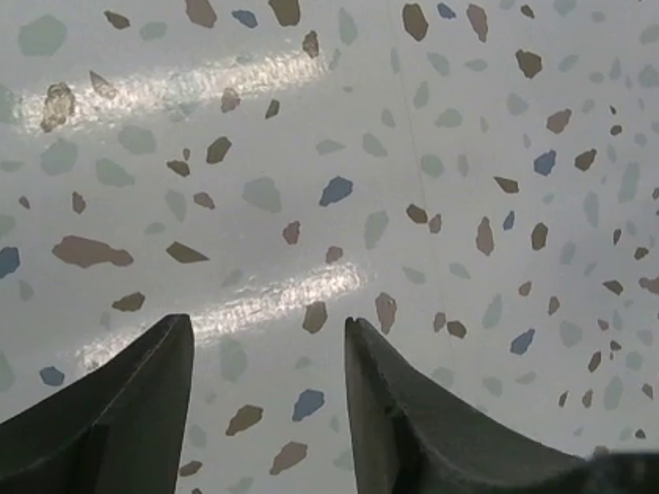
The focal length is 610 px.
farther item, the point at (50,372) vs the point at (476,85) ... the point at (476,85)
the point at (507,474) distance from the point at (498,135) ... 31cm
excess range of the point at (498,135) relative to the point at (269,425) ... 5cm
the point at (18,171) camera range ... 23cm
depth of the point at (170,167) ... 26cm
